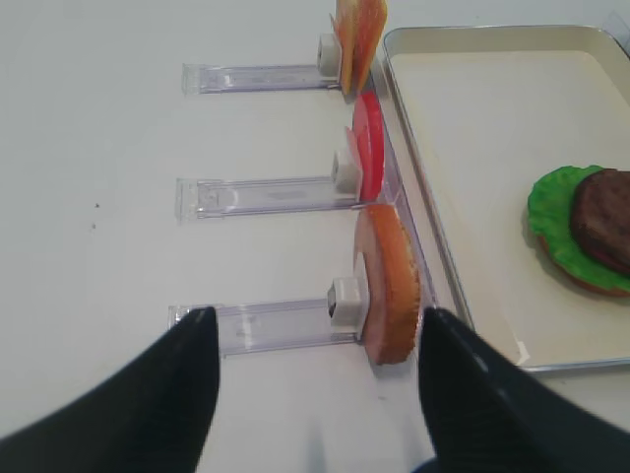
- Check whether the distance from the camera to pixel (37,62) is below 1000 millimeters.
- Yes
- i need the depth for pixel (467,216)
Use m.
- 0.396 meters
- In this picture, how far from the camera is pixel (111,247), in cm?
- 36.1 centimeters
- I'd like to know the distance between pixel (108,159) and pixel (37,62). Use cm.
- 16.0 centimeters
